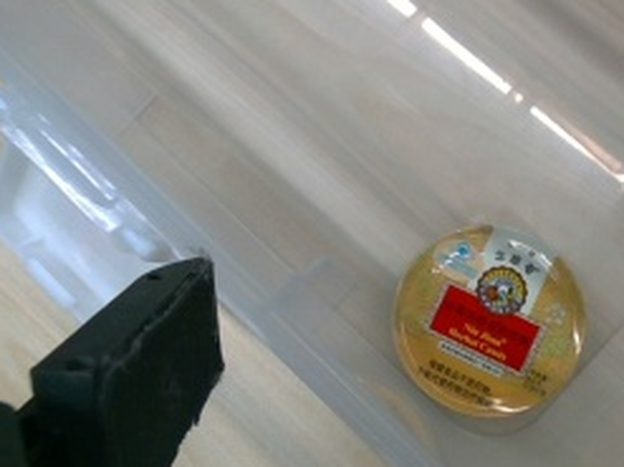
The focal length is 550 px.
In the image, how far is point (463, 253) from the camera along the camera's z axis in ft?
0.633

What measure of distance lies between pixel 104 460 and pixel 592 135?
0.218 metres

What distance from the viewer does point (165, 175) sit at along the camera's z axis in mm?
248

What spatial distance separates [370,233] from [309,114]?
0.058 meters

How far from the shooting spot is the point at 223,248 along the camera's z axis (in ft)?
0.784

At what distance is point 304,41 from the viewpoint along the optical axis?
24.6 centimetres

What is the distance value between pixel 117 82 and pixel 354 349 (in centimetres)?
15.8

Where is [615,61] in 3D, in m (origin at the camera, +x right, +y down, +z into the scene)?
(0.129, -0.073, 0.220)

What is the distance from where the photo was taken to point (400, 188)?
229 mm

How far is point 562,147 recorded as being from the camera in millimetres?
220

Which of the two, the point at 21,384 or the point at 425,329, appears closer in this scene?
the point at 425,329

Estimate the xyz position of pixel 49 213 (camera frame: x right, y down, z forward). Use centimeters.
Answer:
(-8.0, -0.6, 18.2)

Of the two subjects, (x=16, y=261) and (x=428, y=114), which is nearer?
(x=428, y=114)

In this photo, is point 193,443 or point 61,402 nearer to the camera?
point 61,402

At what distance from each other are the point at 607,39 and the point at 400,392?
0.569 feet

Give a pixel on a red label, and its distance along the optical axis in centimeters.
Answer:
(491, 321), 18.7 centimeters

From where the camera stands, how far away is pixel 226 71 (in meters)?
0.250

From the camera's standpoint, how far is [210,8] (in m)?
0.256
